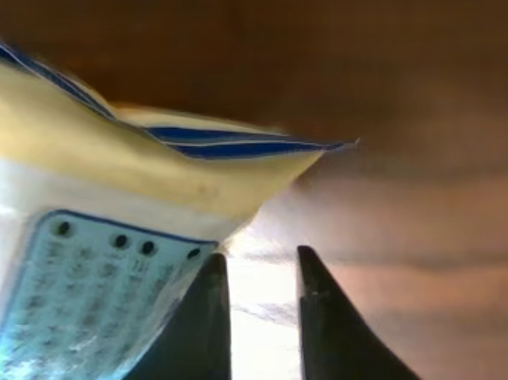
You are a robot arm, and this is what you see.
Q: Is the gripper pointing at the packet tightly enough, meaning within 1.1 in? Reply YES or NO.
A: NO
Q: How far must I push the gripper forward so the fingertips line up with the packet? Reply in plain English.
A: Counting only the direction the gripper points, the packet is ahead of the jaw tips by 0.7 in.
